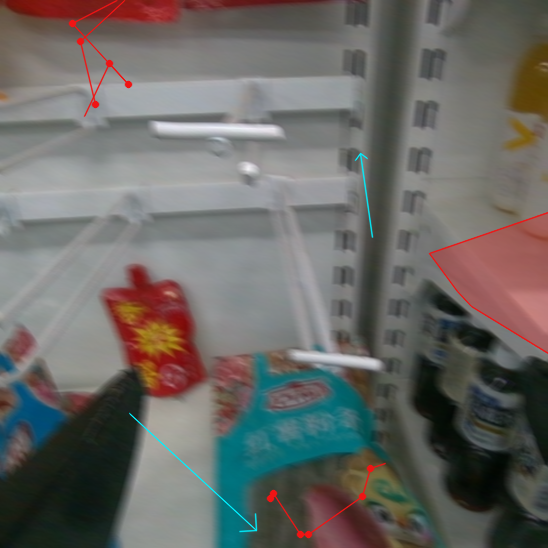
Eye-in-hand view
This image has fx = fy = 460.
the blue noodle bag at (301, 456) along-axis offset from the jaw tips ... 9 in
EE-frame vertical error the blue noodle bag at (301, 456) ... down by 12 in
